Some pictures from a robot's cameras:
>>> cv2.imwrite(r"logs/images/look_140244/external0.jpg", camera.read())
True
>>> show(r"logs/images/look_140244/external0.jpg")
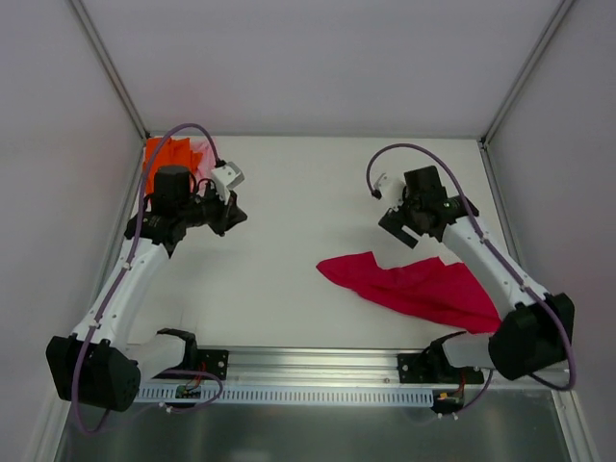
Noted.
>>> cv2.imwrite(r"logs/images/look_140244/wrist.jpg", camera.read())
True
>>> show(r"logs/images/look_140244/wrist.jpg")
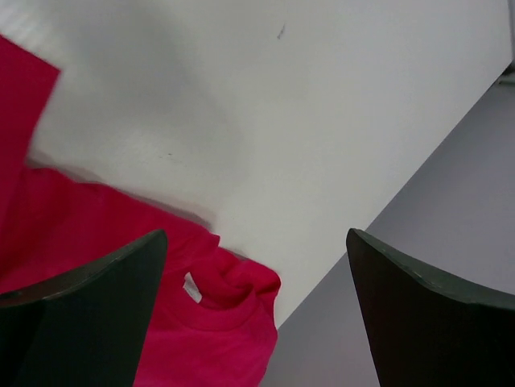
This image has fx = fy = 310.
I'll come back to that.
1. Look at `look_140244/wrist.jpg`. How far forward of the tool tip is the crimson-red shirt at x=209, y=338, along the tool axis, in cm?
~0.9 centimetres.
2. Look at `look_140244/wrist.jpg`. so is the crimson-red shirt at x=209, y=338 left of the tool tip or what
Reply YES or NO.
YES.
